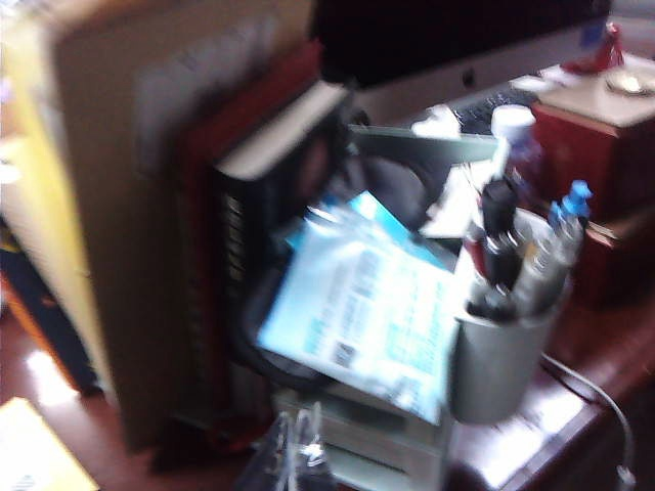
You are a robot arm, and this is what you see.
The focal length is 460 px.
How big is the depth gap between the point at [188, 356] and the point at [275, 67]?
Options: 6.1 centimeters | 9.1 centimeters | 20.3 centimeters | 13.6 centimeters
6.1 centimeters
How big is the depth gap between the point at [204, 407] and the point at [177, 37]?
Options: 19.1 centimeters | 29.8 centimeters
19.1 centimeters
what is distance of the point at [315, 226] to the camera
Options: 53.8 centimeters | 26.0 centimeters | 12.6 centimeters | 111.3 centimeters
26.0 centimeters
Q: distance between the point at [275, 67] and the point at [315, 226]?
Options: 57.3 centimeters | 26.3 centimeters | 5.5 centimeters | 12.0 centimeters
12.0 centimeters
